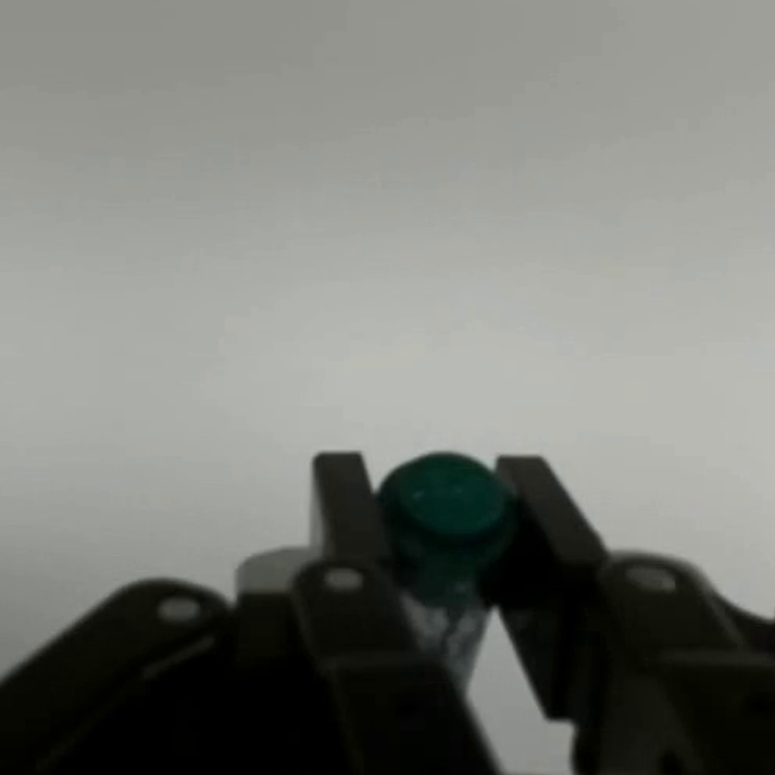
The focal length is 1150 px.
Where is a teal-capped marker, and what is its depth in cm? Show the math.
Location: (444, 497)
Endpoints: (434, 453), (481, 637)
Apparent size = √((481 - 434)² + (637 - 453)²) = 190 px
Real size ≈ 2.7 cm
Distance from the camera = focal length × real size / apparent size = 1150 × 2.7 / 190 = 16.3 cm
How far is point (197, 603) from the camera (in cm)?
12.0
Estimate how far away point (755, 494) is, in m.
0.271
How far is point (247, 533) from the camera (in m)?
0.262
